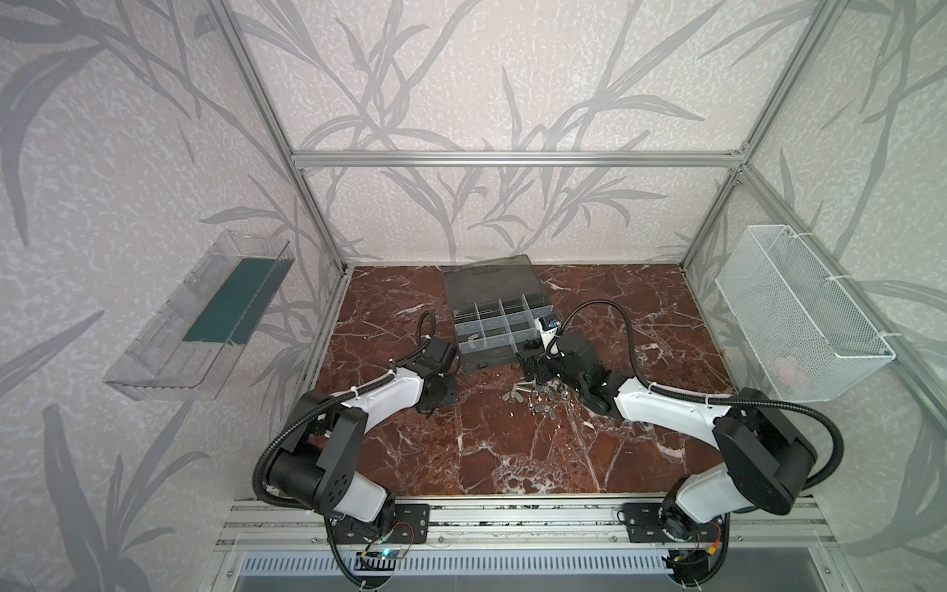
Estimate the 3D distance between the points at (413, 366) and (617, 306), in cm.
41.5
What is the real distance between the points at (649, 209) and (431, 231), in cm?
69.3
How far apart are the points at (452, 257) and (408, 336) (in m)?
0.342
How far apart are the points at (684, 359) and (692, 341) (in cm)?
7.9
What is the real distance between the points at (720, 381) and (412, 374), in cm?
81.6
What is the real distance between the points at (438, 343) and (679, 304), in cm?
80.1
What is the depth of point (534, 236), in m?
1.202
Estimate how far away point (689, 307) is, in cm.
113.7
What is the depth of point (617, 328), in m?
1.077
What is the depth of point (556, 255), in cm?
126.4
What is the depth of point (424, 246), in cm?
122.6
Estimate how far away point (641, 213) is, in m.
1.141
